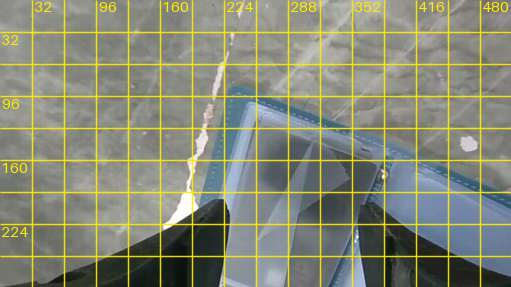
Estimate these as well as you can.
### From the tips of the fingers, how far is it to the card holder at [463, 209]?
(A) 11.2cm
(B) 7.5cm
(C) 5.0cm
(B) 7.5cm

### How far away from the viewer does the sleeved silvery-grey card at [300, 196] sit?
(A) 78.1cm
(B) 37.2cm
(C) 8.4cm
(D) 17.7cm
(D) 17.7cm

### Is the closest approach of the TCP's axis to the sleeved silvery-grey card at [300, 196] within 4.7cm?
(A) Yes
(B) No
(A) Yes

